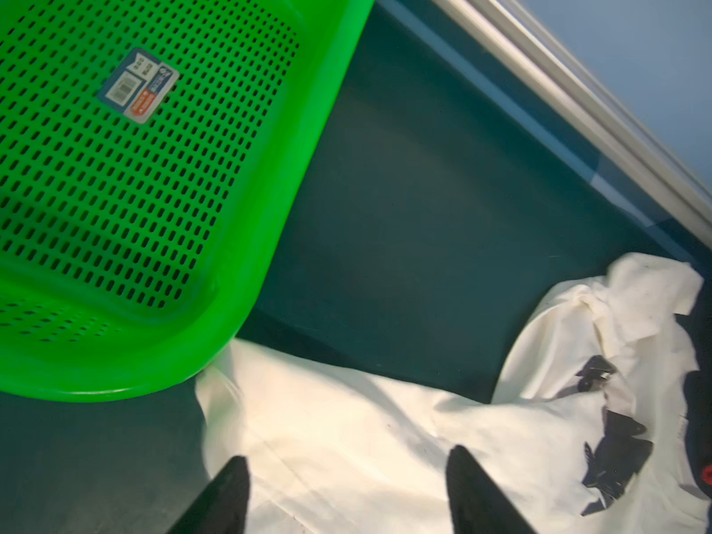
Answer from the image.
Q1. Suppose the image is mirrored across its vertical midline. Is the bright green perforated basket at (x=101, y=228) then right or left of centre?
A1. Right

Q2. Swinging the camera right or left: which one points it more away from the bright green perforated basket at (x=101, y=228)?
A2. Right

